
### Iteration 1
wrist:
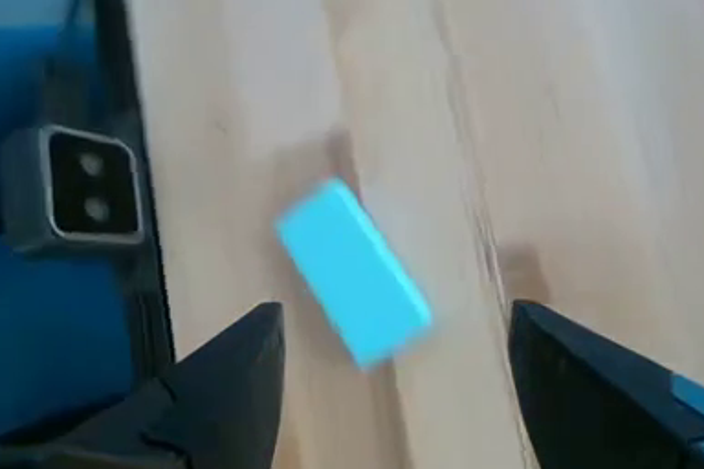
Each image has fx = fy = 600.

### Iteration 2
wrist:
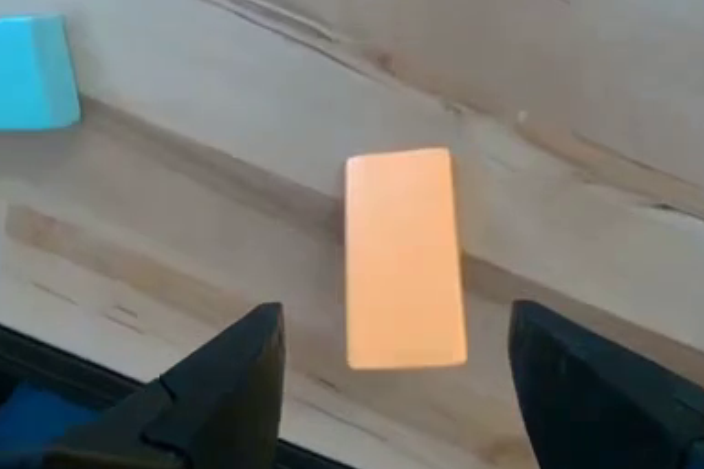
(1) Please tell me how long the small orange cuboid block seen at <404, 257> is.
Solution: 0.056 metres
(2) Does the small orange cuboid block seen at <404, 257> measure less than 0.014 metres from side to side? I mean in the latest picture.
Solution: No
